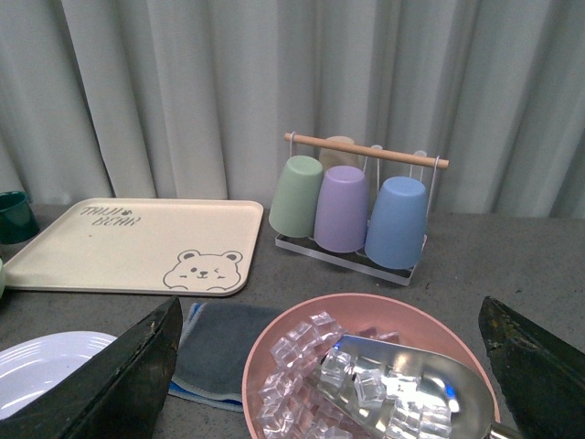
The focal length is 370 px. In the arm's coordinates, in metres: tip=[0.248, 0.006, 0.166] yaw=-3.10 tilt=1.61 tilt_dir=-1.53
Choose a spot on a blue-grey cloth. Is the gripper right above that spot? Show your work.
Blue-grey cloth: pixel (222, 329)
Going straight down, the gripper lands: below the image
Error right in the image ≈ -0.102 m
Error up in the image ≈ 0.256 m
Image right, in the arm's axes = (cos(yaw), sin(yaw)) = (cos(-3.10), sin(-3.10)) = (-0.999, -0.042)
Image up, in the arm's axes = (-sin(yaw), cos(yaw)) = (0.042, -0.999)
Move = error right · image right + error up · image up = -0.102 · (-0.999, -0.042) + 0.256 · (0.042, -0.999) = (0.113, -0.251) m
Target = tip + move = (0.248, 0.006) + (0.113, -0.251) = (0.361, -0.245) m
Distance to move = √(0.113² + (-0.251)²) = 0.275 m
Lined up (within 0.02 m)? 0.275 ≥ 0.02, so no
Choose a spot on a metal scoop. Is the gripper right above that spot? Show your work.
Metal scoop: pixel (448, 383)
Going straight down, the gripper lands: below the image
Error right in the image ≈ 0.113 m
Error up in the image ≈ 0.121 m
Image right, in the arm's axes = (cos(yaw), sin(yaw)) = (cos(-3.10), sin(-3.10)) = (-0.999, -0.042)
Image up, in the arm's axes = (-sin(yaw), cos(yaw)) = (0.042, -0.999)
Move = error right · image right + error up · image up = 0.113 · (-0.999, -0.042) + 0.121 · (0.042, -0.999) = (-0.108, -0.126) m
Target = tip + move = (0.248, 0.006) + (-0.108, -0.126) = (0.140, -0.120) m
Distance to move = √((-0.108)² + (-0.126)²) = 0.166 m
Lined up (within 0.02 m)? 0.166 ≥ 0.02, so no
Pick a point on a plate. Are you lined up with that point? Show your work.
Plate: pixel (33, 366)
Going straight down, the gripper lands: below the image
Error right in the image ≈ -0.296 m
Error up in the image ≈ 0.193 m
Image right, in the arm's axes = (cos(yaw), sin(yaw)) = (cos(-3.10), sin(-3.10)) = (-0.999, -0.042)
Image up, in the arm's axes = (-sin(yaw), cos(yaw)) = (0.042, -0.999)
Move = error right · image right + error up · image up = -0.296 · (-0.999, -0.042) + 0.193 · (0.042, -0.999) = (0.304, -0.180) m
Target = tip + move = (0.248, 0.006) + (0.304, -0.180) = (0.552, -0.174) m
Distance to move = √(0.304² + (-0.180)²) = 0.353 m
Lined up (within 0.02 m)? 0.353 ≥ 0.02, so no
